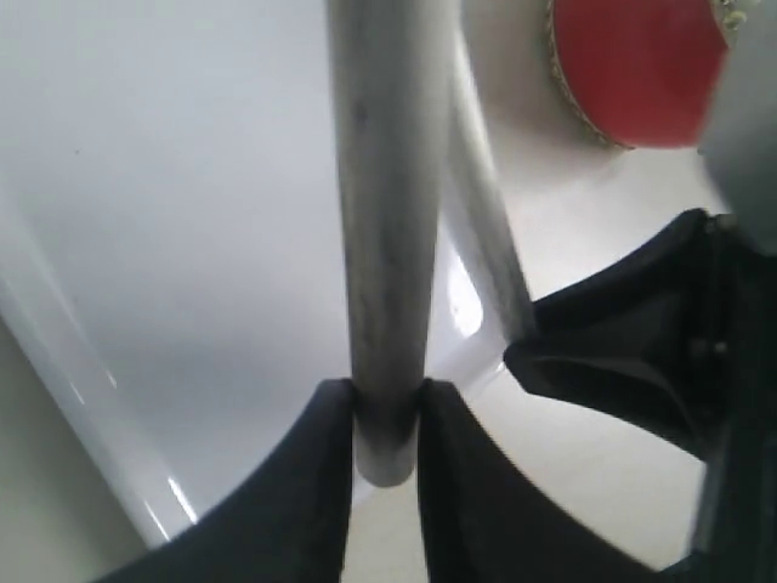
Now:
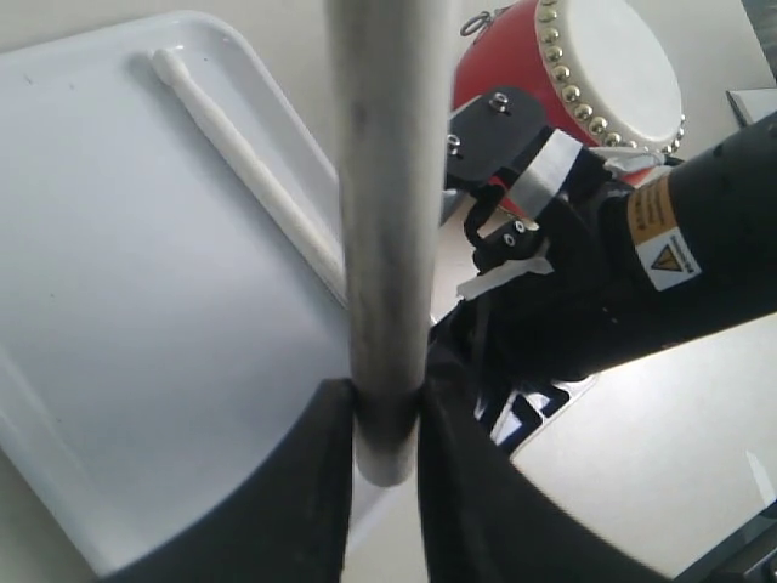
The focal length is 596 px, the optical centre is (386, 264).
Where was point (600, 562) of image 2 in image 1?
on the gripper
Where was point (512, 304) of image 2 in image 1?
moved
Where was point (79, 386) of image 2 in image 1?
[98, 264]
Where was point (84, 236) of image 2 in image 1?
[117, 87]
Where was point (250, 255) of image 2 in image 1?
[305, 141]
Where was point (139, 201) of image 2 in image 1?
[184, 54]
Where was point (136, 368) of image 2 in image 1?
[164, 252]
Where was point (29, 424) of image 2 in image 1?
[37, 299]
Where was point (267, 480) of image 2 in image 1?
on the gripper
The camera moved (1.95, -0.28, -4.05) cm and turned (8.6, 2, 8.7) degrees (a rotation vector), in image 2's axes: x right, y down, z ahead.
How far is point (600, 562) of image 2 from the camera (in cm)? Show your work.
Match in image 1: it moves with the camera, so can't triangulate
Depth ≈ 6.3 cm
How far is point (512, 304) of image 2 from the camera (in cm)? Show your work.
Match in image 1: it moved, so can't triangulate
Depth ≈ 23.1 cm
